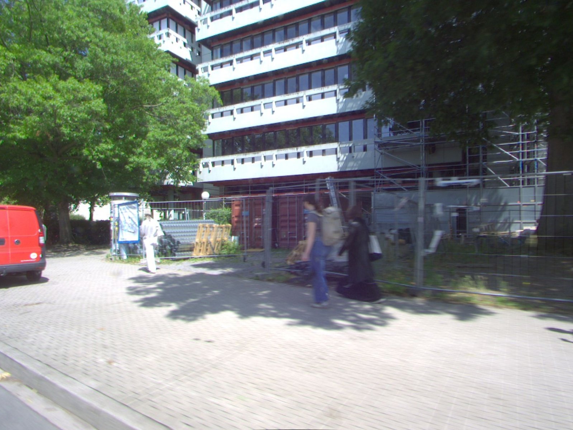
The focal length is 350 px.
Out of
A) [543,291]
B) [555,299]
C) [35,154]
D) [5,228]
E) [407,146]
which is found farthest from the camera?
[407,146]

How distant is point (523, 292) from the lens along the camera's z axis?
6.39 m

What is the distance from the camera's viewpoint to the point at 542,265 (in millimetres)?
9498

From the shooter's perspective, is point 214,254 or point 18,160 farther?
point 18,160

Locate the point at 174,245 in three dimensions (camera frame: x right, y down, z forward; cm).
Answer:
(-389, 104, 1227)

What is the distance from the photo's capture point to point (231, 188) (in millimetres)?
40071

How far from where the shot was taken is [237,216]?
18.3 meters

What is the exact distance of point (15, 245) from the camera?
786 centimetres

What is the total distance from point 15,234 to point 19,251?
366 millimetres

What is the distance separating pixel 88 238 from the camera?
21.8 metres

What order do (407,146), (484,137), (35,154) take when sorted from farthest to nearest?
(407,146) > (35,154) > (484,137)

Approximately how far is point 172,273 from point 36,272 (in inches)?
117

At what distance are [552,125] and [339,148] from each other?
18.7 meters

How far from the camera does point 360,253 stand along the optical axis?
5.65 metres

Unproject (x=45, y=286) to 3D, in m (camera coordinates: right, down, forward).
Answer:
(-5.31, 1.52, 7.83)

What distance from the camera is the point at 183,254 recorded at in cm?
1222

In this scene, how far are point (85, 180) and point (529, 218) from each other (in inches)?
1007

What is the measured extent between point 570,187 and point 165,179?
1127 inches

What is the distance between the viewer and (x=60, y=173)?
19191 mm

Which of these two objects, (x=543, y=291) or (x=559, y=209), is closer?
(x=543, y=291)

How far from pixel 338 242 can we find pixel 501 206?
64.5 ft

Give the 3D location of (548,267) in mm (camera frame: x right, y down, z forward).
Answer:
(7024, 1339, 9264)
